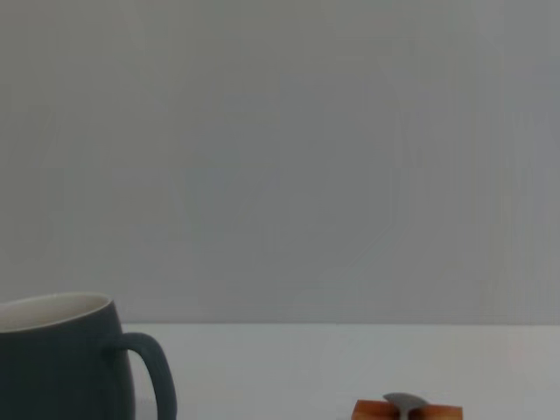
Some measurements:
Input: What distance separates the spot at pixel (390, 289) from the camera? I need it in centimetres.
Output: 52.6 cm.
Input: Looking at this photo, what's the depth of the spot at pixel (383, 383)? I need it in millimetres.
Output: 397 mm.
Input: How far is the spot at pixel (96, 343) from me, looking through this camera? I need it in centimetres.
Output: 29.1 cm.
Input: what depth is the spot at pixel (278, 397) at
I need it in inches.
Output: 15.0 in.
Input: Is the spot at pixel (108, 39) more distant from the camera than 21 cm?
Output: Yes.
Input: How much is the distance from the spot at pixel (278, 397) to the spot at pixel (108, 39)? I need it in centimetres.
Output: 36.7 cm.
